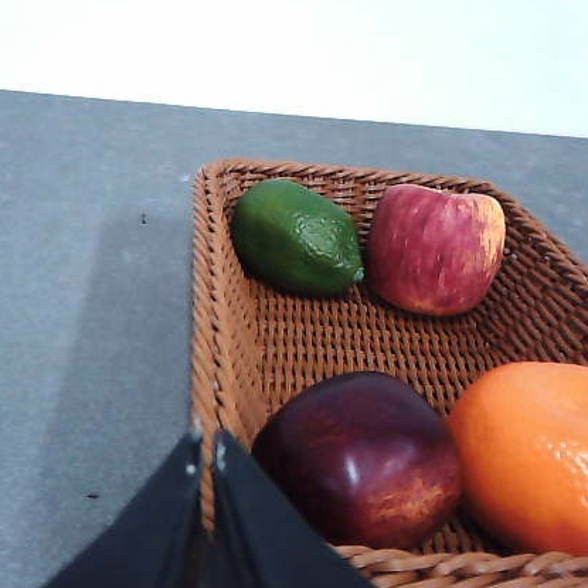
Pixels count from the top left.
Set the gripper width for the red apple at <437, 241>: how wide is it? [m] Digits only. 0.069
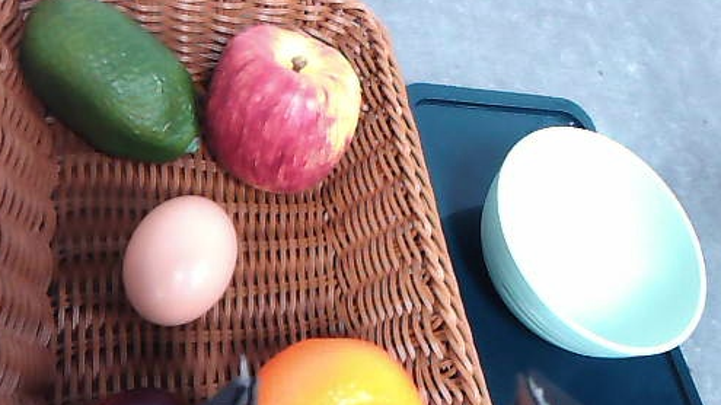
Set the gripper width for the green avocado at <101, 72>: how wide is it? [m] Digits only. 0.054
